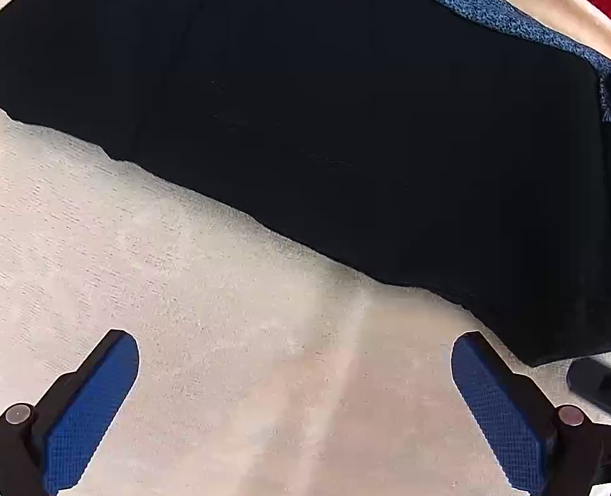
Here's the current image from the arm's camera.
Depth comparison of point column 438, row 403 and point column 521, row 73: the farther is point column 521, row 73.
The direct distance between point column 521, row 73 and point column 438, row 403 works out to 194 mm.
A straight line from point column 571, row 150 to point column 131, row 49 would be 246 mm long.
